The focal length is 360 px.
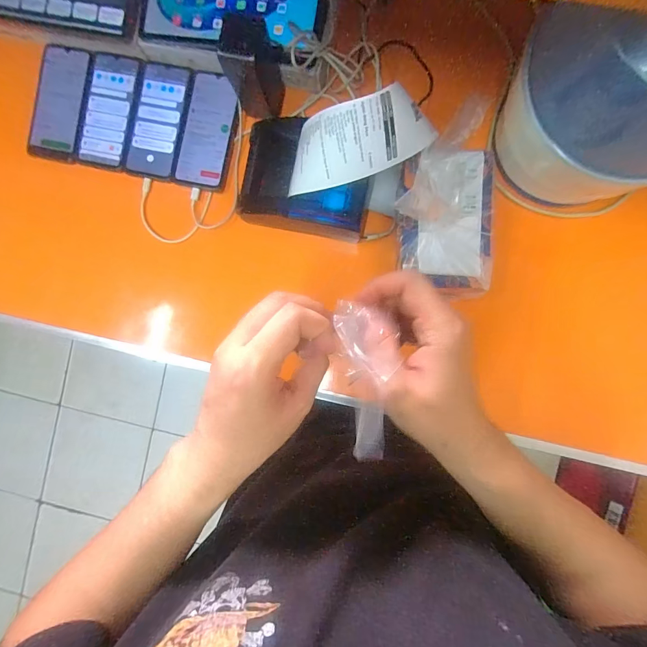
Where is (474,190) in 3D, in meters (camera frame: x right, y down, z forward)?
(0.185, -0.163, 0.447)

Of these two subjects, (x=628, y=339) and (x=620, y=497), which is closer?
(x=628, y=339)

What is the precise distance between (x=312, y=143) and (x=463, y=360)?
292 millimetres

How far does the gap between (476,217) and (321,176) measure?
0.649ft

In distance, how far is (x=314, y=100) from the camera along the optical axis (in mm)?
508

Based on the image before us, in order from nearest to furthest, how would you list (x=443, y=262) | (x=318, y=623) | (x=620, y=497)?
(x=318, y=623)
(x=443, y=262)
(x=620, y=497)

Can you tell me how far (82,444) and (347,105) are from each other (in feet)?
5.411

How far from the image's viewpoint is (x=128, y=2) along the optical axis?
0.462 metres

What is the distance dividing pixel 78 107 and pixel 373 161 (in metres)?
0.442

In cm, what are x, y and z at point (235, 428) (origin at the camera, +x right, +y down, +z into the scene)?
(-5.4, 6.5, 22.4)

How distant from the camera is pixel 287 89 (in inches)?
19.58

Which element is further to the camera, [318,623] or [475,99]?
[475,99]

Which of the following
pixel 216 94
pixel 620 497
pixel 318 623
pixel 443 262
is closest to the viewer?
pixel 318 623

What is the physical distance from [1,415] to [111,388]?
0.405 meters

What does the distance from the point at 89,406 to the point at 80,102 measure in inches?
50.06

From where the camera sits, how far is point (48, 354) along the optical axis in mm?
1352

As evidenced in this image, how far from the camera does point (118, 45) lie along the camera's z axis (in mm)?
483

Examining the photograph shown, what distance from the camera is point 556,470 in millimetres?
1270

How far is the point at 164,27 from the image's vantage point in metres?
0.467

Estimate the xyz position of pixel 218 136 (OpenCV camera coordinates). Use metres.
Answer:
(-0.147, -0.263, 0.511)

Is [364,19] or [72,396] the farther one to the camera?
[72,396]

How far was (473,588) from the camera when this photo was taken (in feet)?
0.737

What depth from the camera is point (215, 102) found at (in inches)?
19.88
